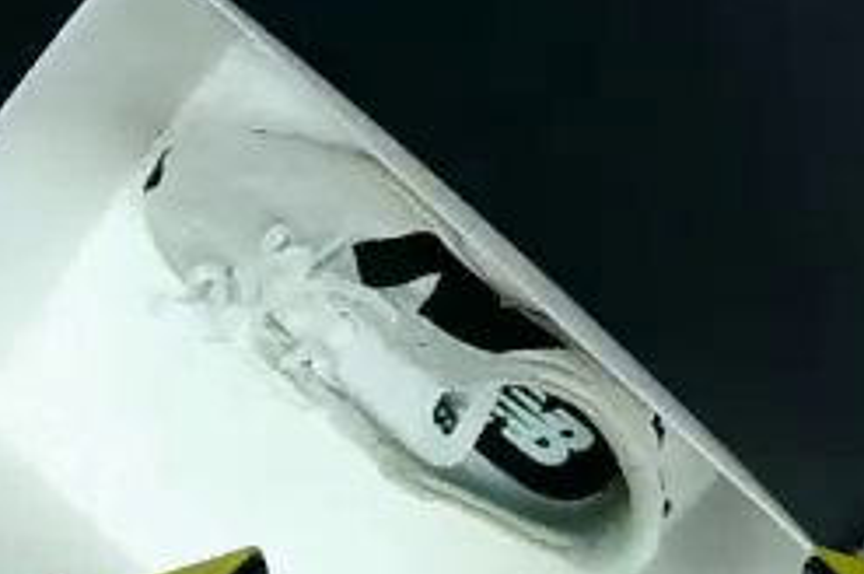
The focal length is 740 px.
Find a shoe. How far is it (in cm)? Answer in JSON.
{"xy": [292, 239], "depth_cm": 30.7}
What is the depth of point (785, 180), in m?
0.40
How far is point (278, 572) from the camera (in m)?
0.40
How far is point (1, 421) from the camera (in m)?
0.37
